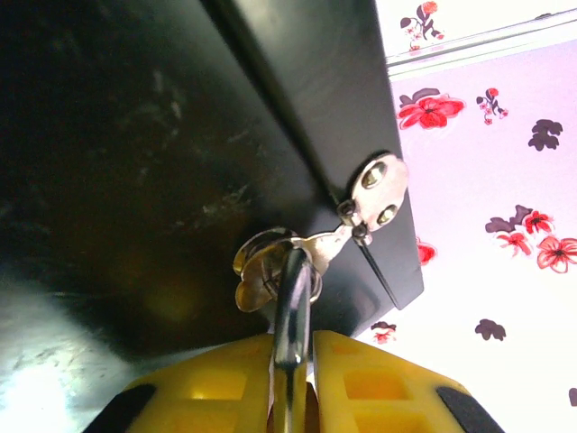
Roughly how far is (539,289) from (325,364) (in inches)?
24.27

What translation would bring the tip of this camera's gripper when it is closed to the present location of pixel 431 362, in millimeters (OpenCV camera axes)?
(232, 208, 478)

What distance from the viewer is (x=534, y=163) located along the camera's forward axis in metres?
0.587

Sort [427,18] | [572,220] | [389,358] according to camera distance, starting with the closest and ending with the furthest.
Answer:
1. [389,358]
2. [572,220]
3. [427,18]

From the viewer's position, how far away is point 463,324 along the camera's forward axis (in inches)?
22.45

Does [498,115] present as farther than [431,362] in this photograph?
Yes

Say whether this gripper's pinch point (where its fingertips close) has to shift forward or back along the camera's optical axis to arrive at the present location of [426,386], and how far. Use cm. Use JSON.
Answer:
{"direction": "back", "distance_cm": 3.3}

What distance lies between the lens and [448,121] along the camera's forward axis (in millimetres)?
651

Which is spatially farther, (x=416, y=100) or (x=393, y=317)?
(x=416, y=100)

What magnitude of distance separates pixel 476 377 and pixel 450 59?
1.818 feet

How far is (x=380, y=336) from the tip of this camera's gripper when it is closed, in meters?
0.564

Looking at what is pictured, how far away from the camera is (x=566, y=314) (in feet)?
1.728

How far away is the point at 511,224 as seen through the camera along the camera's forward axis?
1.899 ft

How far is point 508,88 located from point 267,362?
2.385ft

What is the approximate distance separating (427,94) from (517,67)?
0.503ft

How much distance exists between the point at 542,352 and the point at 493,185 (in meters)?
0.269

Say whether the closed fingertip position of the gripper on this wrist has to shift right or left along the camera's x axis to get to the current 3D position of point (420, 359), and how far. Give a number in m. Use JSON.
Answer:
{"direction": "right", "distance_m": 0.216}

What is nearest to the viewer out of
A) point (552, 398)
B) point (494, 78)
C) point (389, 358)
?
point (389, 358)

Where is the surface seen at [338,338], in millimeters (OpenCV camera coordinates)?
(12, 29, 84)

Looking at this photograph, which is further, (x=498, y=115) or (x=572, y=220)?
(x=498, y=115)

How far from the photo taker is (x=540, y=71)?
2.010 ft

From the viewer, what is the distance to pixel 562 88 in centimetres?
59.5

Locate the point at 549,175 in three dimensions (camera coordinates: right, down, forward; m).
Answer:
(0.428, -0.067, 0.575)

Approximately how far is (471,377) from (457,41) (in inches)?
22.83

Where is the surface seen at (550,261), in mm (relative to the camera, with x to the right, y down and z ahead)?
(410, 70, 549)

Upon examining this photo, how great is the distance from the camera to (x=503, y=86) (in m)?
0.630

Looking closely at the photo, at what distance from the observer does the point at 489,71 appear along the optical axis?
643 millimetres
